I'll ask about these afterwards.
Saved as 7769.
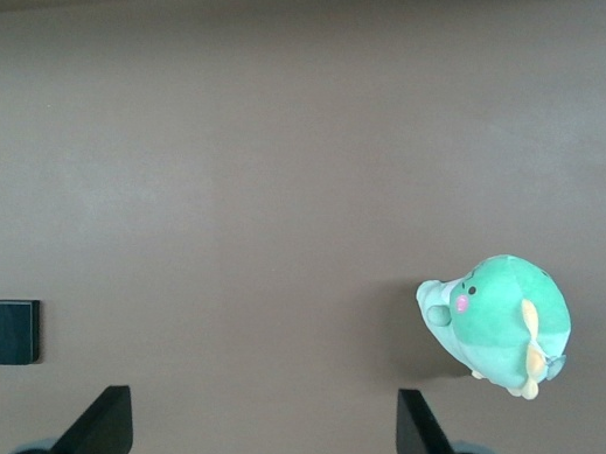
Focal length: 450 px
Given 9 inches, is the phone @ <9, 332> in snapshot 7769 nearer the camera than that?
No

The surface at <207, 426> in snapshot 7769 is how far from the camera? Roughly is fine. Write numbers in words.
Twenty-three inches

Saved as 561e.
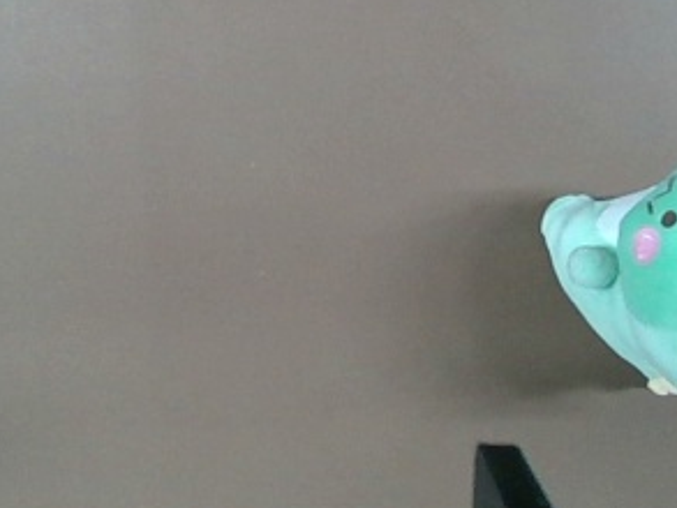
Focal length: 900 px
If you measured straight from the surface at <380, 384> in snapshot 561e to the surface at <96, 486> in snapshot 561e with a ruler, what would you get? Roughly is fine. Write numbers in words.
Eight inches

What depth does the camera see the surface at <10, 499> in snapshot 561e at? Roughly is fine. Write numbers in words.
Twenty-four inches

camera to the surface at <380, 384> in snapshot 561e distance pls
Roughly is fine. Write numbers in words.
Twenty-three inches

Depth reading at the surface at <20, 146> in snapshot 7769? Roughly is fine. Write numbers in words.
Twenty-three inches

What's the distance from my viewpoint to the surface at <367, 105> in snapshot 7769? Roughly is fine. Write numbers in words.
Twenty-three inches

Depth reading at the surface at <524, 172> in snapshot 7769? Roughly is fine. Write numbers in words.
Twenty-three inches

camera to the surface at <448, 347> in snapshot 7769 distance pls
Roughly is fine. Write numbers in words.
Twenty-one inches

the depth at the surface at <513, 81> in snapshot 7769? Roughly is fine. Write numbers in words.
Twenty-three inches

